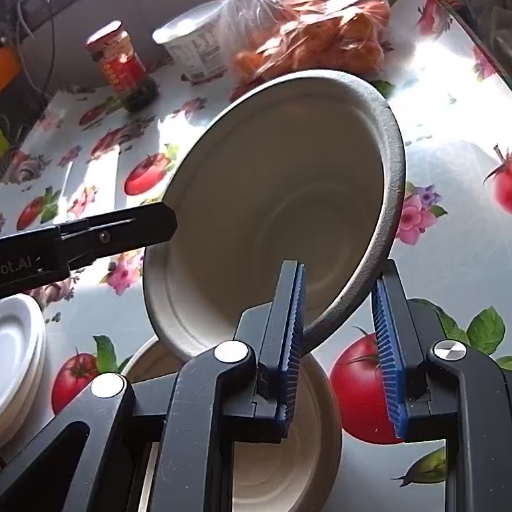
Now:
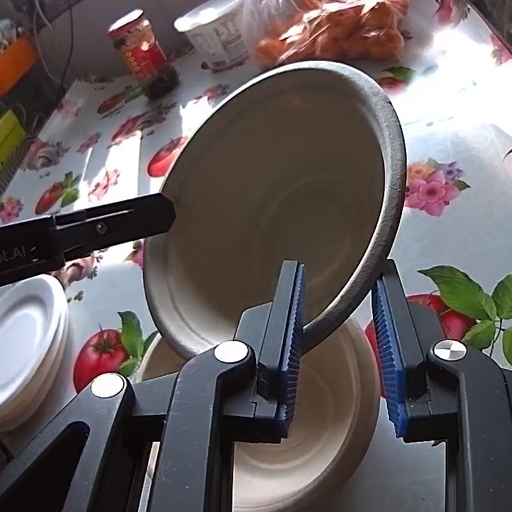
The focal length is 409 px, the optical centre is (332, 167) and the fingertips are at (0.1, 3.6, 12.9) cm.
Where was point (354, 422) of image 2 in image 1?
[317, 464]
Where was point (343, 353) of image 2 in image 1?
[307, 394]
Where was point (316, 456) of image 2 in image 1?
[283, 494]
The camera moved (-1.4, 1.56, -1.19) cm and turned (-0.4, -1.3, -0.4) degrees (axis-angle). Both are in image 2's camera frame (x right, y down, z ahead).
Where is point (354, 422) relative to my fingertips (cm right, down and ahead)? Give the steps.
In image 1: (317, 464)
Lens distortion: too large to triangulate
Depth: about 14.5 cm
Right of the camera: about 0.9 cm
Down from the camera: about 10.5 cm
From the fingertips = (right, down, depth) - fingertips = (0.9, 10.5, 14.5) - (0.1, 3.6, 12.9) = (0.8, 6.9, 1.6) cm
If I closed now, would that point be between the fingertips? no
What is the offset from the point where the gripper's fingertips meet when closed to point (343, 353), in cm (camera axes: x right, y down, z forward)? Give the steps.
In image 1: (307, 394)
Lens distortion: too large to triangulate
Depth: about 18.1 cm
Right of the camera: about 0.5 cm
Down from the camera: about 8.9 cm
From the fingertips = (right, down, depth) - fingertips = (0.5, 8.9, 18.1) - (0.1, 3.6, 12.9) = (0.4, 5.3, 5.2) cm
If I closed now, would that point be between the fingertips? no
